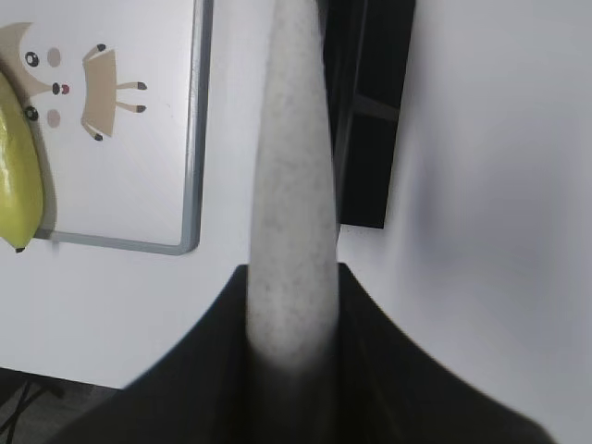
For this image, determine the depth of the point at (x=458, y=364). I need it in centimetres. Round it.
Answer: 33
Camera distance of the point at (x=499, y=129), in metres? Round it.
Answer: 0.30
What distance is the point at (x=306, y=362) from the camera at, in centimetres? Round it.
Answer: 9
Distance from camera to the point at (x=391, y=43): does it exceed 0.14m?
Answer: yes
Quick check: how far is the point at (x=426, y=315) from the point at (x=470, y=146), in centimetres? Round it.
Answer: 12
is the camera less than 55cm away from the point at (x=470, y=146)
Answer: yes
